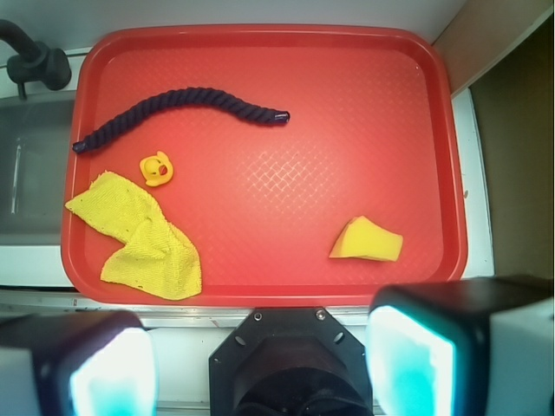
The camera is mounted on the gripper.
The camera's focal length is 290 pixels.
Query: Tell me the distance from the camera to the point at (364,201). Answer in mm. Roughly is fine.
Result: About 312 mm from the camera.
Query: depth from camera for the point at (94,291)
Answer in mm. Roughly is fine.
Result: Depth: 278 mm.
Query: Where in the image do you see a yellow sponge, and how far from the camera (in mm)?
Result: (366,239), 286 mm
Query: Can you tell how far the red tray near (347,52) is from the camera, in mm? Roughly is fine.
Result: 333 mm.
